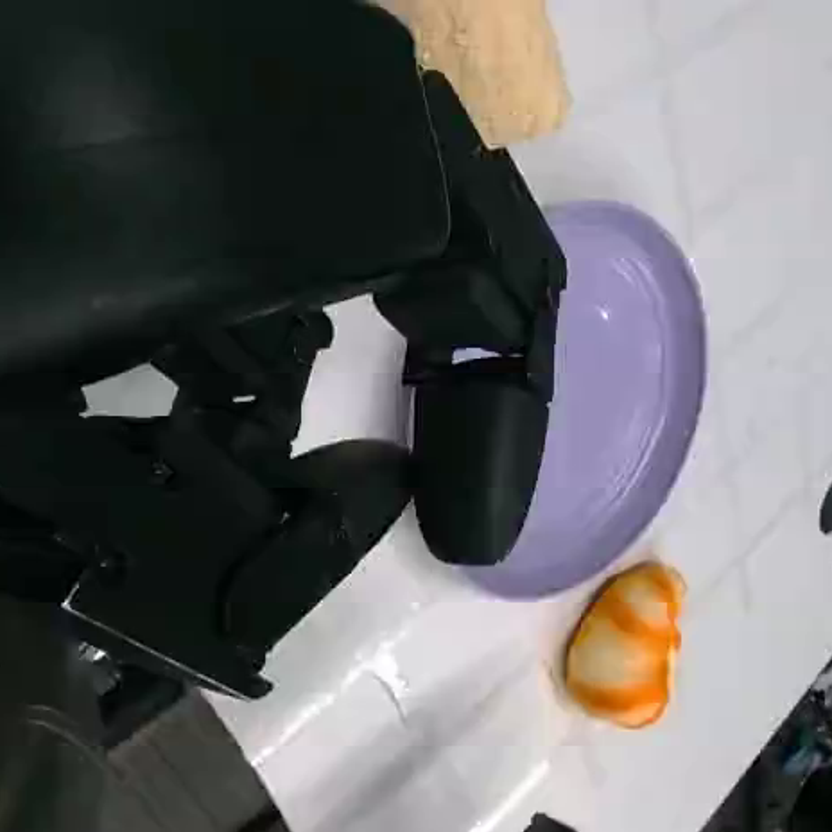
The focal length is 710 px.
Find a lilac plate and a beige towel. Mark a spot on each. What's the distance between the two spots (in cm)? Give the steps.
Lilac plate: pixel (633, 339), depth ≈ 38.0 cm
Beige towel: pixel (494, 45), depth ≈ 22.7 cm
Difference across the image ≈ 11.1 cm
Depth difference = 38.0 − 22.7 = 15.3 cm
Distance = √(difference across the image² + depth difference²) = √(11.1² + 15.3²) = 18.9 cm
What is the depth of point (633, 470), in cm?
40.1
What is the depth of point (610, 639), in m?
0.411
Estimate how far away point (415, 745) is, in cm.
37.2
